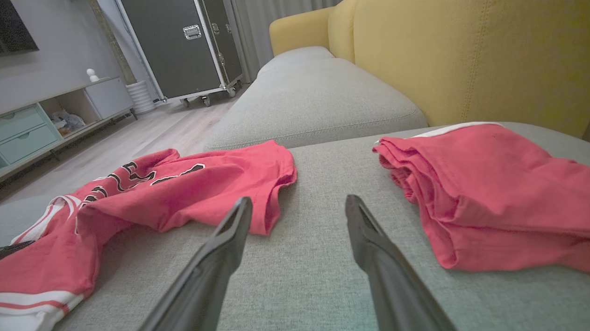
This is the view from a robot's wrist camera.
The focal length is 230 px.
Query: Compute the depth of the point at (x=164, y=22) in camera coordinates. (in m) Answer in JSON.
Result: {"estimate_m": 2.165}
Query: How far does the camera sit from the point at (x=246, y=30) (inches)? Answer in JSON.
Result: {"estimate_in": 124.2}
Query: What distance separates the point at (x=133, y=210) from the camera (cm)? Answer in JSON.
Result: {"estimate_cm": 20.1}
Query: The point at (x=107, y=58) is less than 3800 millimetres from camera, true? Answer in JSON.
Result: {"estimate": true}
